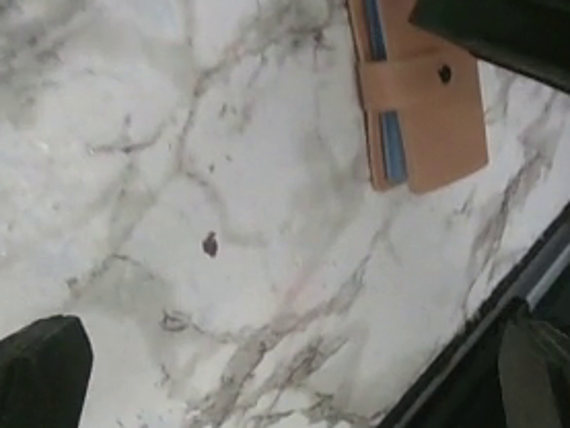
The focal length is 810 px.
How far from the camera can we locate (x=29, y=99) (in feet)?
0.867

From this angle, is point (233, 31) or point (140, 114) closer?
point (140, 114)

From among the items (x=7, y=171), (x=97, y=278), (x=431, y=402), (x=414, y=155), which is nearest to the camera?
(x=7, y=171)

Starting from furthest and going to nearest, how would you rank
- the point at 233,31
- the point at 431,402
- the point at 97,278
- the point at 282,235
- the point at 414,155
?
the point at 431,402 → the point at 414,155 → the point at 282,235 → the point at 233,31 → the point at 97,278

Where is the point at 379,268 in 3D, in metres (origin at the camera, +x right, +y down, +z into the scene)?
(0.047, 0.027, 0.396)

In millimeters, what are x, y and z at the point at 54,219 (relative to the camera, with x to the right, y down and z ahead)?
(-77, 2, 273)

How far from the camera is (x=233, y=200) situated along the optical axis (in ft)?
1.073

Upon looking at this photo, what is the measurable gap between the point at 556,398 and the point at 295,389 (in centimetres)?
25.6

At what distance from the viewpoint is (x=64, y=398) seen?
0.451 ft

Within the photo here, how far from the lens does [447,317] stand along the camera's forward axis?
1.445 ft

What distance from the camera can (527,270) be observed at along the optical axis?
49.9 centimetres

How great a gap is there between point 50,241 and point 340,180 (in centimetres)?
14.5

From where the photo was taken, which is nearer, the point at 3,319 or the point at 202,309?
the point at 3,319

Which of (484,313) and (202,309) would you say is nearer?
(202,309)

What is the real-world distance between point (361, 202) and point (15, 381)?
27.7 centimetres

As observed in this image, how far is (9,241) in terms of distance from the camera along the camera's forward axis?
0.263 meters

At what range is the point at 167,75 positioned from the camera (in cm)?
30.1

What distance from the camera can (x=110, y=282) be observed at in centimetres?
29.1

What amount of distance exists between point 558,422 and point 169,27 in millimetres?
227

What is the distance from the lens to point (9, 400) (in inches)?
4.48

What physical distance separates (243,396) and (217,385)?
0.016m

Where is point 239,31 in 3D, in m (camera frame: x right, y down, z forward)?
(-0.018, -0.072, 0.323)
